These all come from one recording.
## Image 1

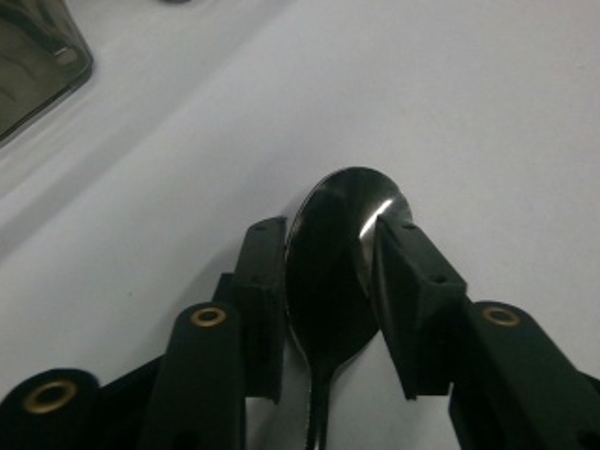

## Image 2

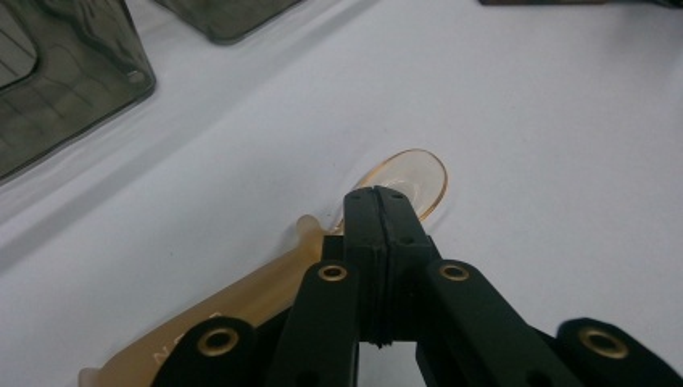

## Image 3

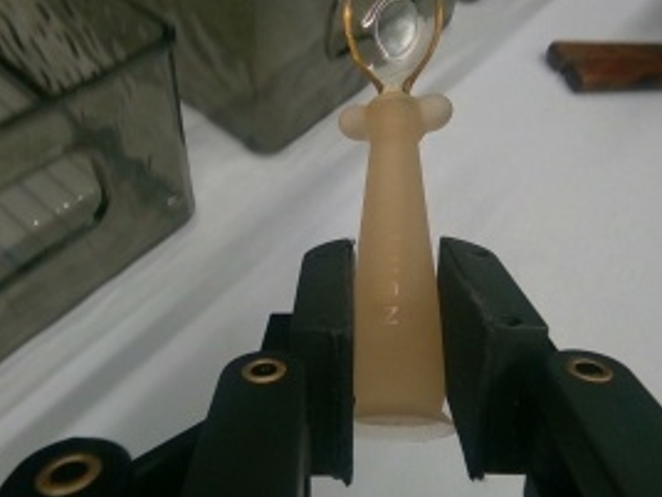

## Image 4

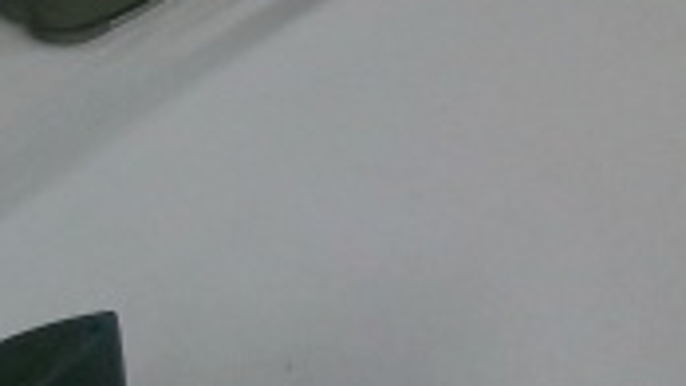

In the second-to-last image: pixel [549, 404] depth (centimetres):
6
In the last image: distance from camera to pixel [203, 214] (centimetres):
18
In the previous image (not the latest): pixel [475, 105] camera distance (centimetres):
26
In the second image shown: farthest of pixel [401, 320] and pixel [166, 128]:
pixel [166, 128]
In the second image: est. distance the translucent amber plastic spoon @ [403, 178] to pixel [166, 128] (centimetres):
10
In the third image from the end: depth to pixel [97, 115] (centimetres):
14
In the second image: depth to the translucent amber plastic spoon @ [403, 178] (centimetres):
15
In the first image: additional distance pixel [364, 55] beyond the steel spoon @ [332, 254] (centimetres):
6
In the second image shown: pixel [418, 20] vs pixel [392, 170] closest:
pixel [392, 170]
